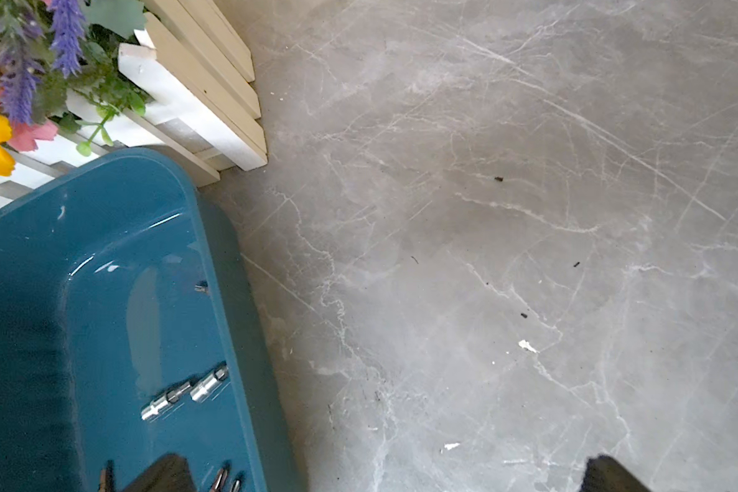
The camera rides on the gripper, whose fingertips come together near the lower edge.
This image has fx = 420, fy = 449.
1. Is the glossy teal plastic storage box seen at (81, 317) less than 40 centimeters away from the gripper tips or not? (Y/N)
Y
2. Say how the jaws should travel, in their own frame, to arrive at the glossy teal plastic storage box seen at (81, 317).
left: 21.3 centimeters, then down: 9.3 centimeters, then forward: 17.8 centimeters
